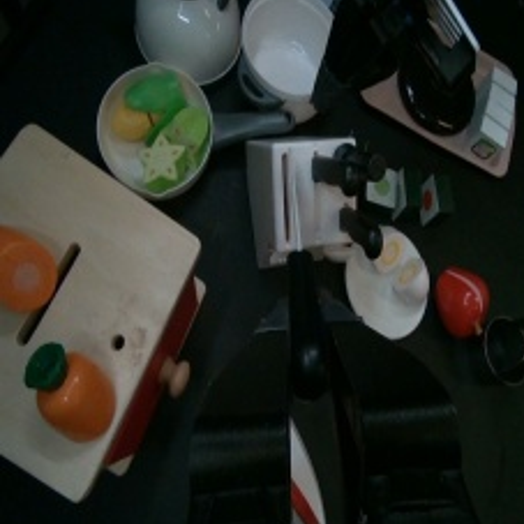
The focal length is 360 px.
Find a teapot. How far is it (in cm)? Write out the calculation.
Position in the image: (188, 15)
Endpoints: (137, 23), (238, 23)
Apparent size = 238 - 137 = 101 px
Real size ≈ 10.7 cm
Depth = focal length · real size / apparent size = 360 · 10.7 / 101 = 38.1 cm
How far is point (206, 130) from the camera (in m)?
0.370
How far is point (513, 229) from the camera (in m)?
0.450
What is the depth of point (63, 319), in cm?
23.3
